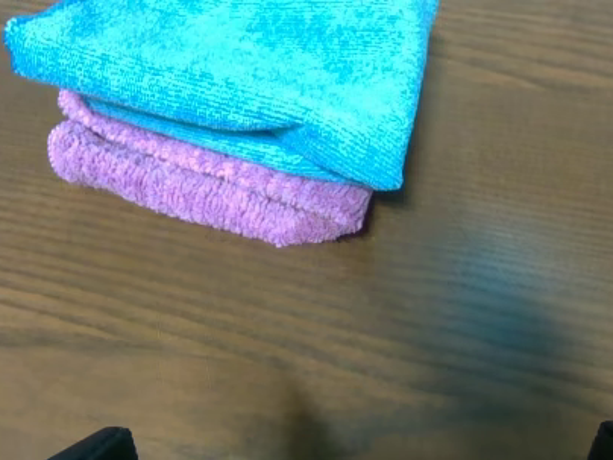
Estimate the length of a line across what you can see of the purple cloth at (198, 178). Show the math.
True size ≈ 14.5 cm
Endpoints: (52, 131), (355, 230)
Size in pixels = √((355 - 52)² + (230 - 131)²) = 319 px
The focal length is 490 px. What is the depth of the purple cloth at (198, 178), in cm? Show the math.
Depth = focal length × true size / size in pixels = 490 × 14.5 / 319 = 22.3 cm
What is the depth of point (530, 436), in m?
0.179
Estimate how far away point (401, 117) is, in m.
0.193
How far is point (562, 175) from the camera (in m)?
0.240
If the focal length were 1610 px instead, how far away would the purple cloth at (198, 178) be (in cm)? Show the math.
Depth = focal length × true size / size in pixels = 1610 × 14.5 / 319 = 73.2 cm
